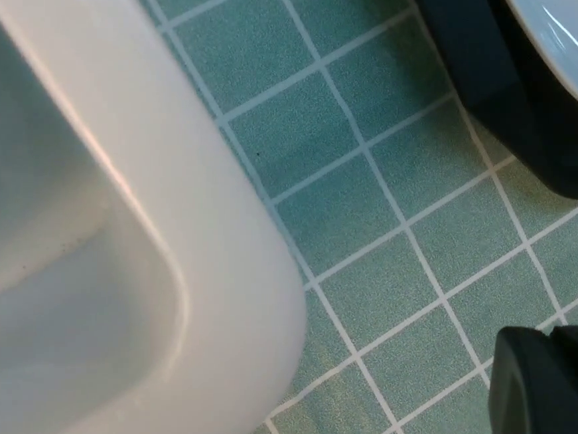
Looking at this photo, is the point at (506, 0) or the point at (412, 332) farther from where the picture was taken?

the point at (412, 332)

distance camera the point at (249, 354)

4.1 inches

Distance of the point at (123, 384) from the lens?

4.3 inches

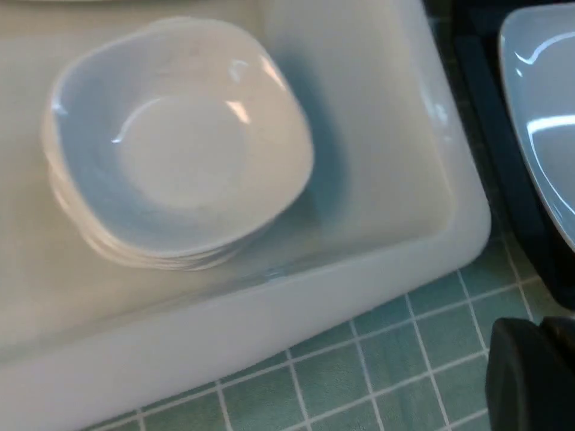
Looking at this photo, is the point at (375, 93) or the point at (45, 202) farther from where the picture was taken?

the point at (45, 202)

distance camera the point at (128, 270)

13.7 inches

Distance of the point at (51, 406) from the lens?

7.6 inches

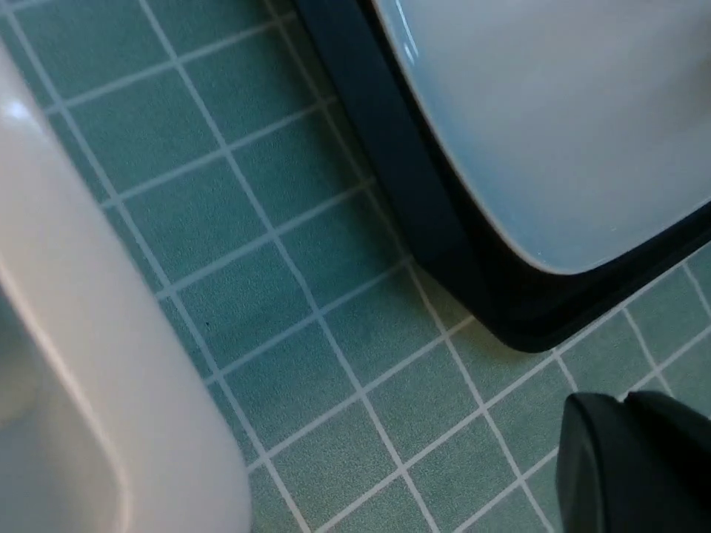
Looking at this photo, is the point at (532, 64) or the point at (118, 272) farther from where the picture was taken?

the point at (532, 64)

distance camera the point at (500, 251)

11.5 inches

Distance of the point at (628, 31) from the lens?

14.1 inches

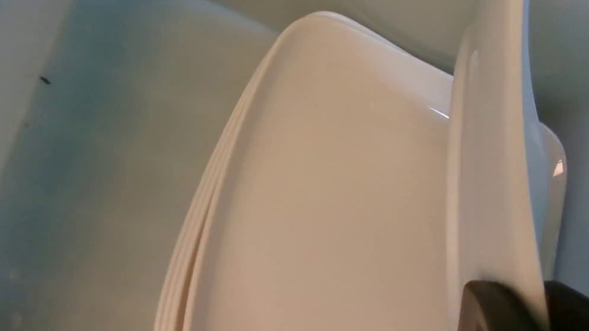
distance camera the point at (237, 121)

10.7 inches

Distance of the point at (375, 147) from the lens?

12.2 inches

